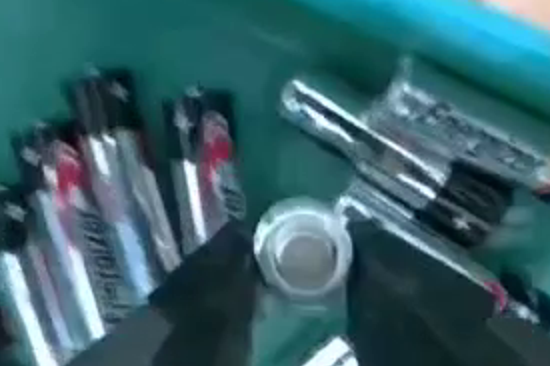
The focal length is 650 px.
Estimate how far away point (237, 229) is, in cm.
10.2
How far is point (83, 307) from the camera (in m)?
0.135
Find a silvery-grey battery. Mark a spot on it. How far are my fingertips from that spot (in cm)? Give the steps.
Where the fingertips would meet: at (308, 253), depth ≈ 11.0 cm
Silvery-grey battery: at (303, 251), depth ≈ 9.5 cm
Ahead = object depth - fingertip depth = 9.5 - 11.0 = -1.5 cm
Right of the fingertips ≈ -0.2 cm
Down from the fingertips ≈ -0.3 cm
Total distance = sqrt(ahead^2 + right^2 + down^2) = sqrt((-1.5)^2 + (-0.2)^2 + (-0.3)^2) = 1.5 cm
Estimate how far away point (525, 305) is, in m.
0.131
